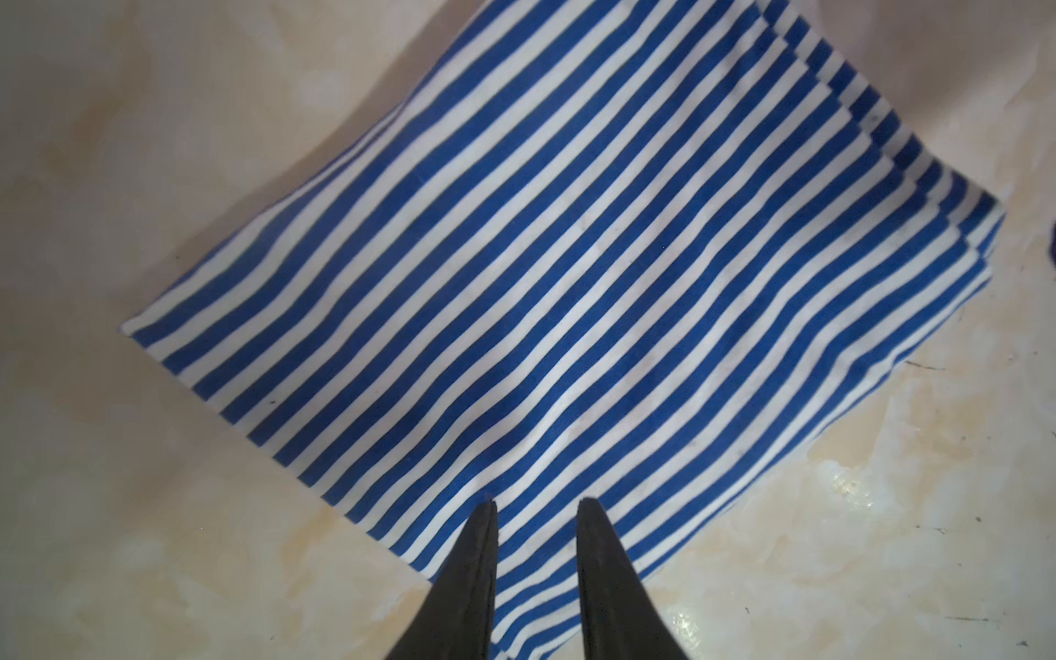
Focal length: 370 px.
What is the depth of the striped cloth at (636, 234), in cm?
12.7
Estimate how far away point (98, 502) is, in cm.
13.7
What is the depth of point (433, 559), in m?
0.149
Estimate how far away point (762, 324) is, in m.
0.132
